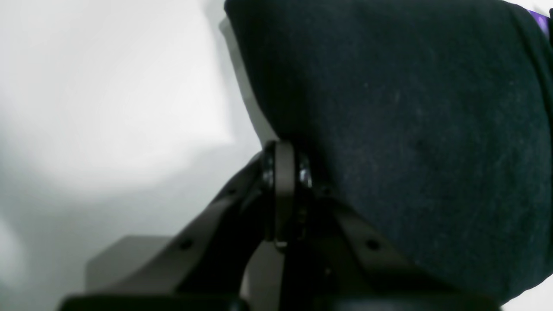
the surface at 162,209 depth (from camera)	0.109 meters
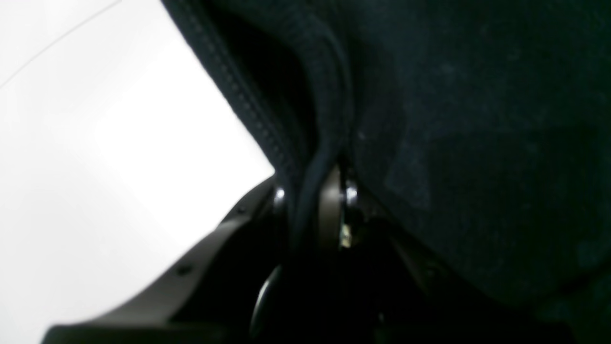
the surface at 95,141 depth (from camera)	0.174 meters
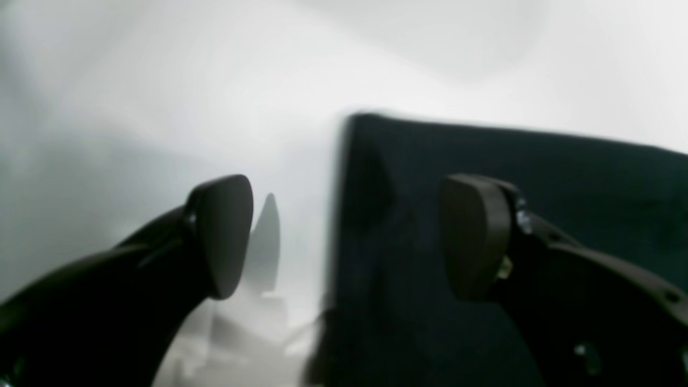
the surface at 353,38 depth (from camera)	0.158 meters
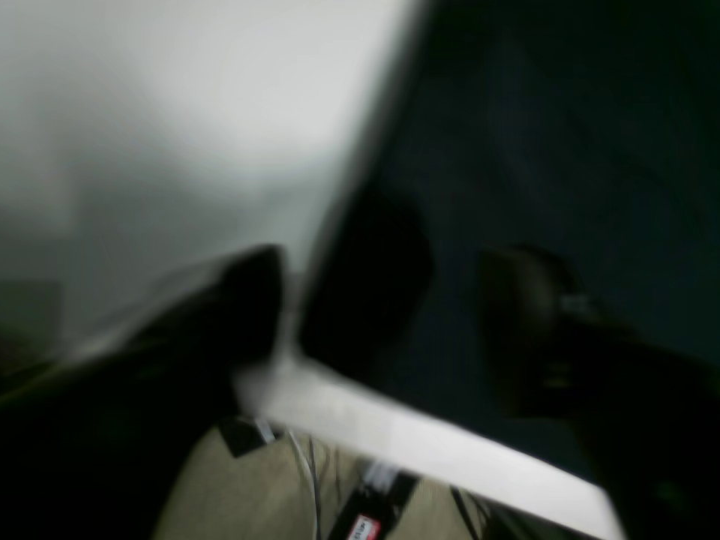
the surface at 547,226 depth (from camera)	0.137 meters
